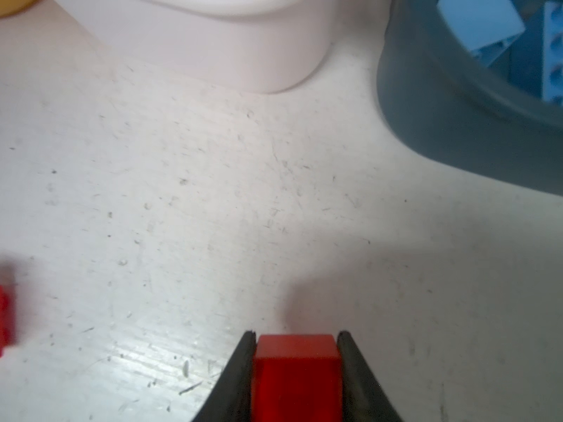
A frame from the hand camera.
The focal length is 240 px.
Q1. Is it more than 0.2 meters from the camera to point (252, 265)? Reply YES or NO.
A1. NO.

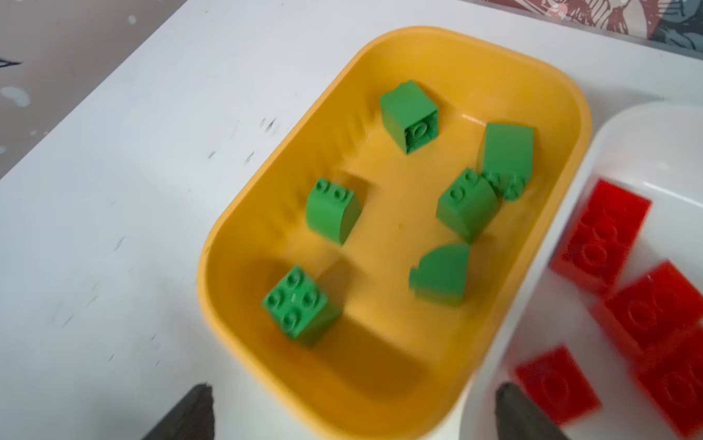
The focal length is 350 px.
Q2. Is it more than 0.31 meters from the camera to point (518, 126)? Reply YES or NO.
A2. NO.

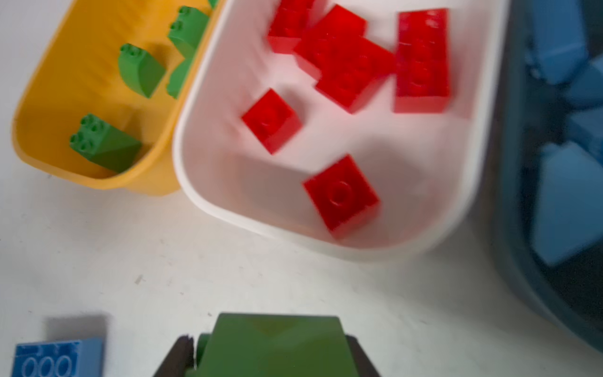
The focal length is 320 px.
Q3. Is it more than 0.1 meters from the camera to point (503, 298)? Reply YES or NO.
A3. YES.

